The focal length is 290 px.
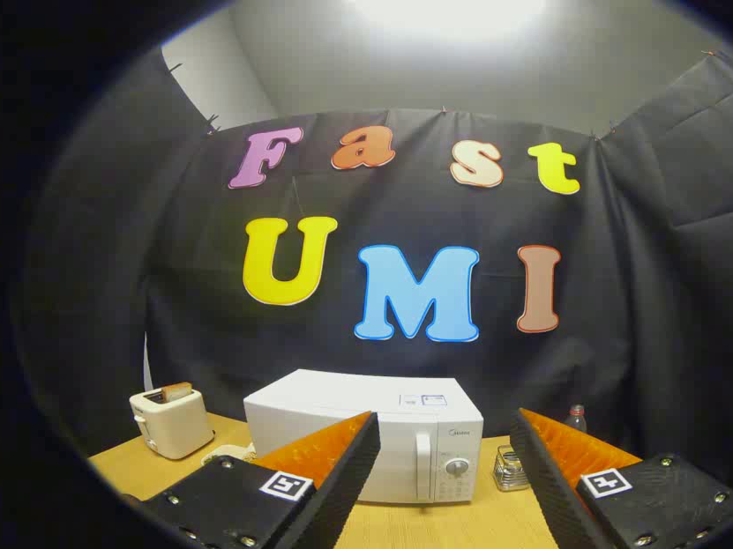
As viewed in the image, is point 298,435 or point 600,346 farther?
point 600,346

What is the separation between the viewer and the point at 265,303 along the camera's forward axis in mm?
827

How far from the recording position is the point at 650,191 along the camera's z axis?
1.711 feet

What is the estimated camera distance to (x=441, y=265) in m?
0.77

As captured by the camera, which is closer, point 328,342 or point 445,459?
point 445,459

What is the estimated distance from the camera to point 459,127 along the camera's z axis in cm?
88.4

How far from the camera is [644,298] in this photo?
51.5 cm

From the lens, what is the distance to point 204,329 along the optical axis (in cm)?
82.3

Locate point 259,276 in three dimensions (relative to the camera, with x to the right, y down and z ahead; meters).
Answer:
(-0.330, 0.000, 0.848)

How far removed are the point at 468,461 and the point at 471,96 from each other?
149.2 centimetres

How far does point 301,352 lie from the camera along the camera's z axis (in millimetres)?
783

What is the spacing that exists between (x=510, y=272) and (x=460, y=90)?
3.505 feet

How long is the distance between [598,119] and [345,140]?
122.1cm

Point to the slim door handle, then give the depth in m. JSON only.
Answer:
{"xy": [422, 465], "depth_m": 0.324}

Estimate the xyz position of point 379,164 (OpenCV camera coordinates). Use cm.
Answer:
(2.2, -41.5, 89.4)

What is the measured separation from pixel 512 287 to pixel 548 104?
1.12 metres

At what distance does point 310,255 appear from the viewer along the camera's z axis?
0.84 m

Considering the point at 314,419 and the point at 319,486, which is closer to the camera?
the point at 319,486
